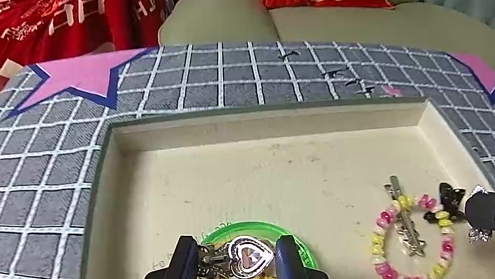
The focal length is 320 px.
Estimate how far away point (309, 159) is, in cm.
25.1
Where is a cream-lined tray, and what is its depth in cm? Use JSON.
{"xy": [309, 170], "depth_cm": 24.3}
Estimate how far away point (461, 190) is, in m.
0.194
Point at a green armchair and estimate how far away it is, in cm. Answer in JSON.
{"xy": [237, 19], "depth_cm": 62.4}
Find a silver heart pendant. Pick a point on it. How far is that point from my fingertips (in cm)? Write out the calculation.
Where the fingertips would meet: at (236, 246), depth ≈ 13.1 cm
Silver heart pendant: at (249, 256), depth ≈ 12.5 cm
Ahead = object depth − fingertip depth = 12.5 − 13.1 = -0.6 cm
Right of the fingertips ≈ 0.5 cm
Down from the fingertips ≈ 0.3 cm
Distance = √(ahead² + right² + down²) = √((-0.6)² + 0.5² + 0.3²) = 0.8 cm
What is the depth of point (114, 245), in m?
0.193
